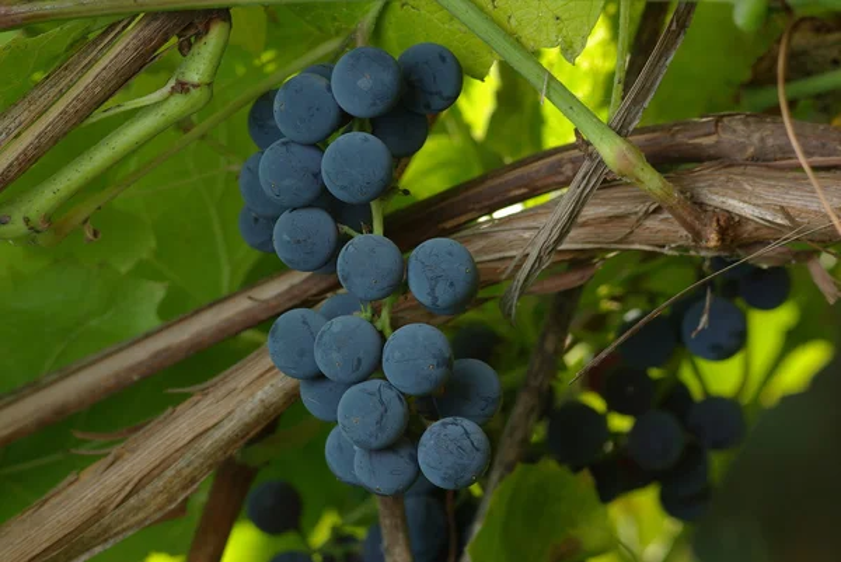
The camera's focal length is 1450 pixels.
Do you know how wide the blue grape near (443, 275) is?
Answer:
1.6 cm.
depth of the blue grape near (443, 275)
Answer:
29.4 cm.
